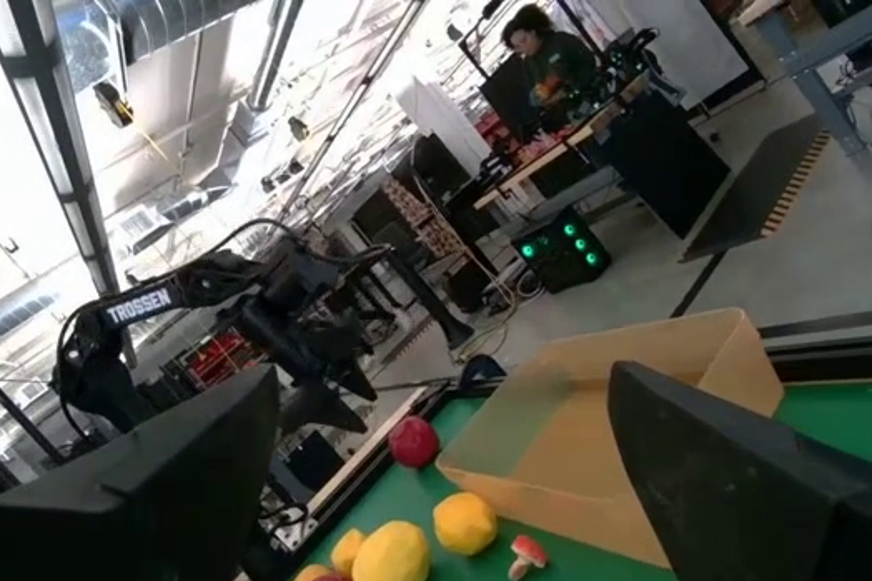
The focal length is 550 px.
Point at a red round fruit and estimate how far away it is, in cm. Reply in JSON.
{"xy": [411, 440], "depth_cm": 72.5}
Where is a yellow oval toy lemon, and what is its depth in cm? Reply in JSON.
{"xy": [463, 515], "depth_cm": 48.2}
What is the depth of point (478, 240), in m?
4.653
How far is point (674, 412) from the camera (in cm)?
8.4
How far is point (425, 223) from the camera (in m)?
4.601
